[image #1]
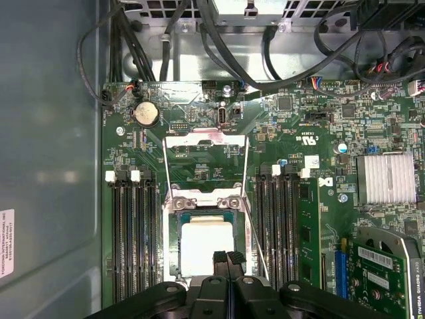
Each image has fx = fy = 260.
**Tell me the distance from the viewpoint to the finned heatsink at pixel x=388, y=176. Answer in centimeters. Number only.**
22

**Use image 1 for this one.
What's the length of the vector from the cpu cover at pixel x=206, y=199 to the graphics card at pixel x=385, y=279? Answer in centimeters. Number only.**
14

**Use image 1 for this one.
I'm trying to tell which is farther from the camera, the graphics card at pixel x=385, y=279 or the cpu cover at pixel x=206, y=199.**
cpu cover

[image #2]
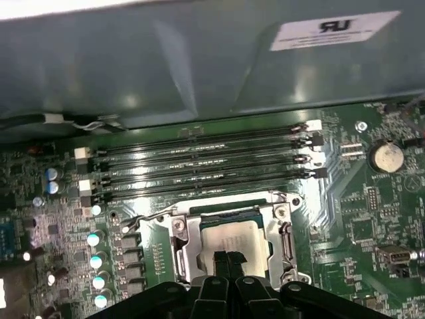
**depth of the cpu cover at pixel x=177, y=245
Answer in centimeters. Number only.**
18

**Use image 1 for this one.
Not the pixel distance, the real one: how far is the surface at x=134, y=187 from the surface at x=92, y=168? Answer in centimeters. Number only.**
4

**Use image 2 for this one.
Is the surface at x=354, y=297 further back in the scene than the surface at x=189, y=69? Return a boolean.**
True

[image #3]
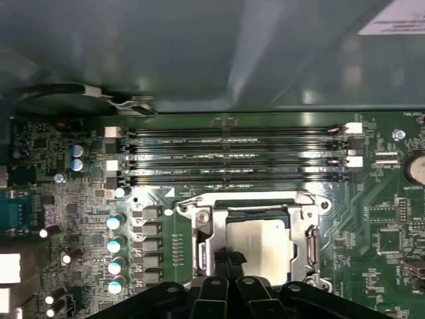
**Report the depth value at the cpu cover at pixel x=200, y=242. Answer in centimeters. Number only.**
17

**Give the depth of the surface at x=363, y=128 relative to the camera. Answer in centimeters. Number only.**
18

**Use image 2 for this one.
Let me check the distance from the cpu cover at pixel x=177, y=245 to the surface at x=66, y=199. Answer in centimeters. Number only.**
8

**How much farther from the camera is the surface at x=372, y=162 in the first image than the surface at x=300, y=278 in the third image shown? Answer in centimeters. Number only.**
6

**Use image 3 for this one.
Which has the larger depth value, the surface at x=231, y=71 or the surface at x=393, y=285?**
surface at x=393, y=285

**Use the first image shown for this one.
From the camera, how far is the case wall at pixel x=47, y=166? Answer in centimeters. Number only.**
15

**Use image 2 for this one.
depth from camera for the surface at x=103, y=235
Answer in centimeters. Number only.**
18

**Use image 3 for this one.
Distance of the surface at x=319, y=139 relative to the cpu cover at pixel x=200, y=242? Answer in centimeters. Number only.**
10

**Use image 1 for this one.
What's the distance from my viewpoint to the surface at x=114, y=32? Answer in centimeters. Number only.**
25

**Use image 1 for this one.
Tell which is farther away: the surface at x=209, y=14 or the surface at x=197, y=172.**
surface at x=197, y=172

